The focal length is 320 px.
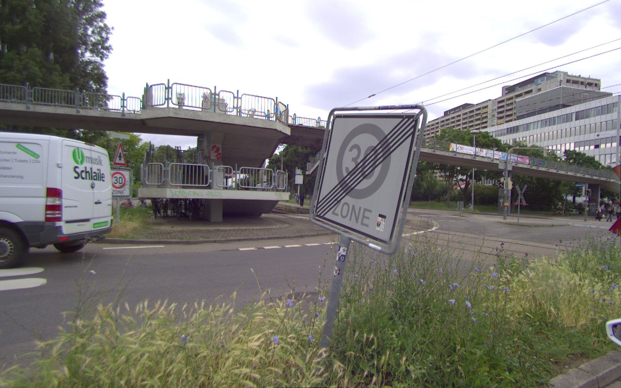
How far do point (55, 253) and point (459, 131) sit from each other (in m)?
66.5

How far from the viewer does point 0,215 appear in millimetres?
5496

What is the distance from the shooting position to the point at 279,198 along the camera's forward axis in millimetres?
13886

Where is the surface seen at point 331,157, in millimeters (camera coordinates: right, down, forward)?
(143, -295, 2497)

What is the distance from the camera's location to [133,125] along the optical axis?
19833mm

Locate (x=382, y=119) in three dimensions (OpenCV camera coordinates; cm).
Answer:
(46, -48, 209)

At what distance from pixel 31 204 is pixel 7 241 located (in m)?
0.76

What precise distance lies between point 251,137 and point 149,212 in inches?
282

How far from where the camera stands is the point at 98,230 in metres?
6.48

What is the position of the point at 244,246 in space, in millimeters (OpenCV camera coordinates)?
(-1899, 1330, 8791)

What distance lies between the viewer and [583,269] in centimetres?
469

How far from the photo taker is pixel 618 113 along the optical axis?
74306mm

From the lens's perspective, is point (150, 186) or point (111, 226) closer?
point (111, 226)

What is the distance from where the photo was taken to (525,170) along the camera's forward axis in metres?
38.6

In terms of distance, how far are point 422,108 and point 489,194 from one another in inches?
2813

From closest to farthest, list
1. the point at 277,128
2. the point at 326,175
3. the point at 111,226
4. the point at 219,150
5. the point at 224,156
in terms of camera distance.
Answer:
the point at 326,175 → the point at 111,226 → the point at 277,128 → the point at 219,150 → the point at 224,156

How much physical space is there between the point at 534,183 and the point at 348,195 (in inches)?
2481

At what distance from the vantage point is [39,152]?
5671 mm

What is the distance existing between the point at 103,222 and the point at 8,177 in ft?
5.45

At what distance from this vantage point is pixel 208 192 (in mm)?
12247

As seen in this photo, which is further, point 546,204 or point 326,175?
point 546,204

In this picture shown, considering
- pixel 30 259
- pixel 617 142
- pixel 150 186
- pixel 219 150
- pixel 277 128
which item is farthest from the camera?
pixel 617 142

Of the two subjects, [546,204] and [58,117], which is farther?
[546,204]
